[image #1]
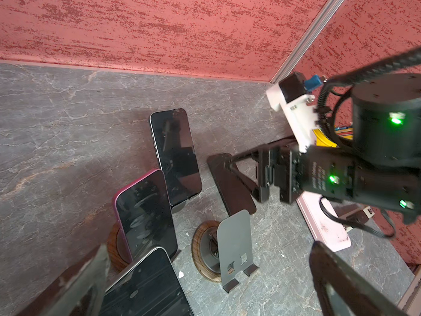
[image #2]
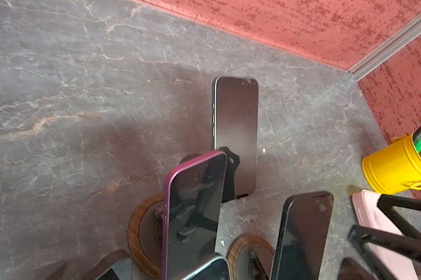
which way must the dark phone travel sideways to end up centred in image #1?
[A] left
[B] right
B
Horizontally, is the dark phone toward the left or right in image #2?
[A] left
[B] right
B
